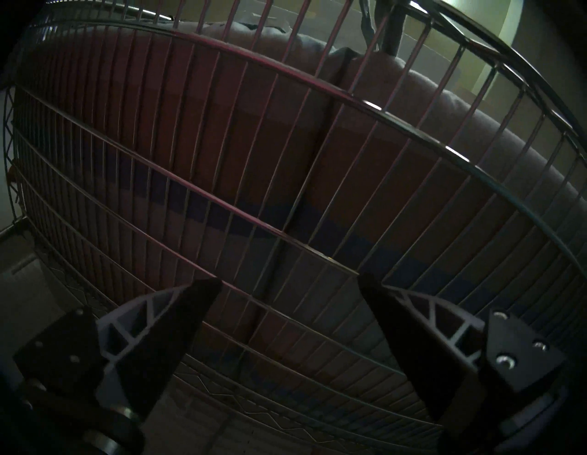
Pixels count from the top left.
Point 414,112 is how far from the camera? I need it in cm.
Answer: About 11.4 centimeters
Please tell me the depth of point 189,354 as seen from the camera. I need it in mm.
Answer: About 287 millimeters
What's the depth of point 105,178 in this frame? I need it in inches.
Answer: About 7.6 inches
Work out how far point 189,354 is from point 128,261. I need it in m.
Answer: About 0.155 meters
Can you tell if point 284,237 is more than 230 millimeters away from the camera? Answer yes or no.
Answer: No
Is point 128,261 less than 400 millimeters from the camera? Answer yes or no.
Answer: Yes
